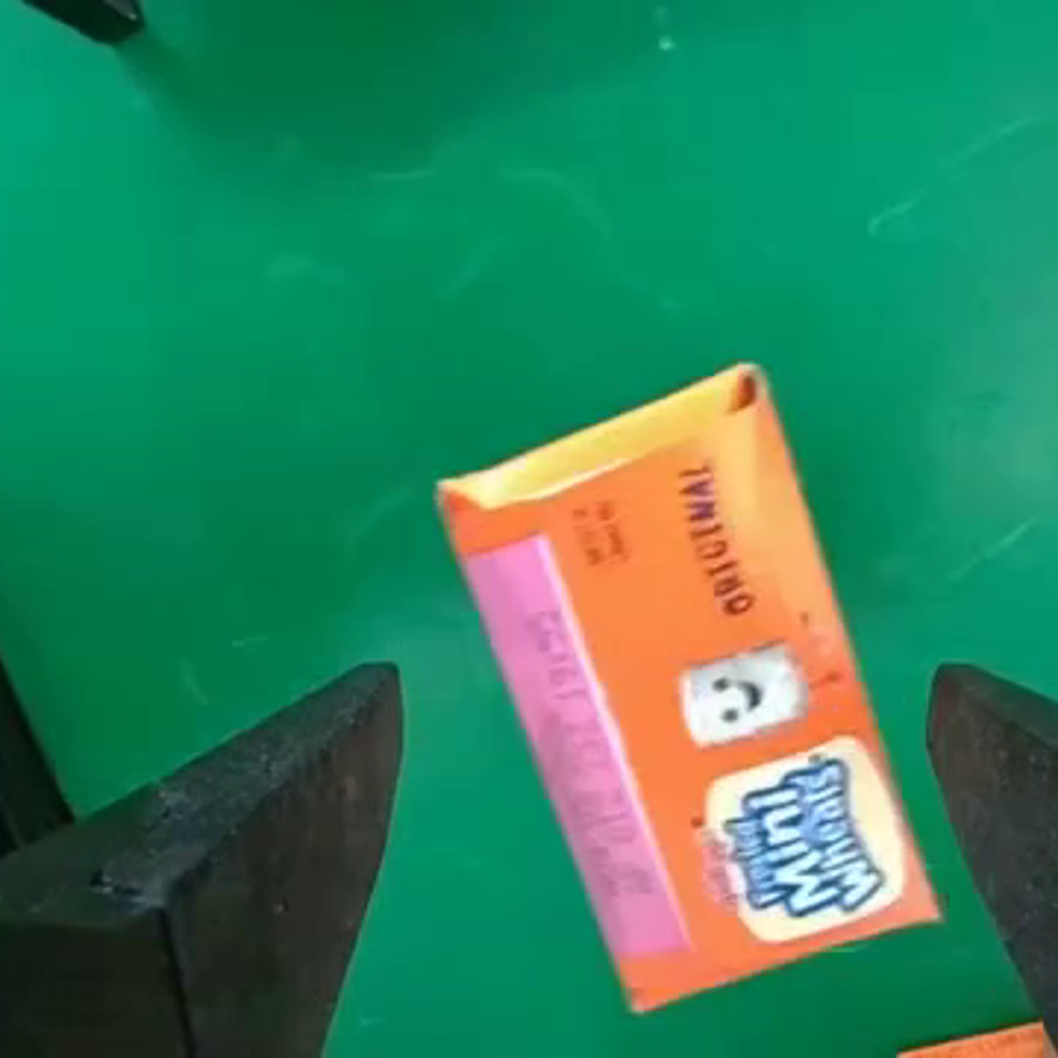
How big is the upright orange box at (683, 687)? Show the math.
Real size ≈ 6.8 cm
Edges: (597, 428), (777, 966)
Size in the image = √((777 − 597)² + (966 − 428)²) = 567 px
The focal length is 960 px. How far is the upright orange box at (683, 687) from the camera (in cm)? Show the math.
Depth = focal length × real size / size in the image = 960 × 6.8 / 567 = 11.5 cm
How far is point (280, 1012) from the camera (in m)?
0.08
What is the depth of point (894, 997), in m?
0.24
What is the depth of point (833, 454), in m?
0.22
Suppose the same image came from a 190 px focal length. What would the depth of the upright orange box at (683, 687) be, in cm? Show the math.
Depth = focal length × real size / size in the image = 190 × 6.8 / 567 = 2.3 cm
